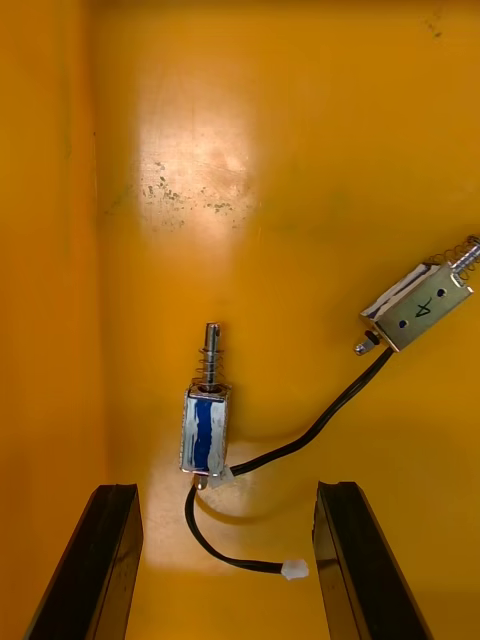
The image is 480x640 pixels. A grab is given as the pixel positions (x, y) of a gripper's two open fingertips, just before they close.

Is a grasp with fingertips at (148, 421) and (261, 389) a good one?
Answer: Yes

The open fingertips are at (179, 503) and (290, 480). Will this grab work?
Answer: No

